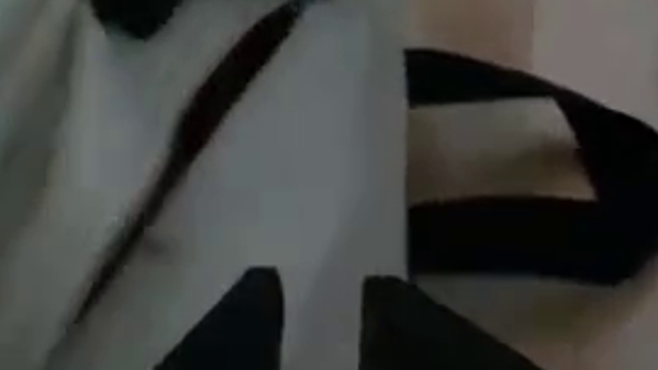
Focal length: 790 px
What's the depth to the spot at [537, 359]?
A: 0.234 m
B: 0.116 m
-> A
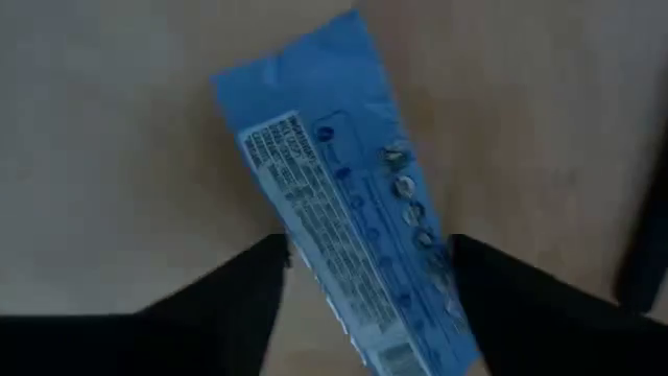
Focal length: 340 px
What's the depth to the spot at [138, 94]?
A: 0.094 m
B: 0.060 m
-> A
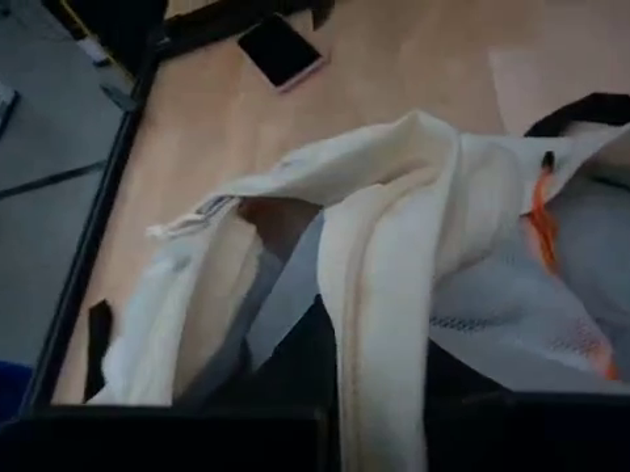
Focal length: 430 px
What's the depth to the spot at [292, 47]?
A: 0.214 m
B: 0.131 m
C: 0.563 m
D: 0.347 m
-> C
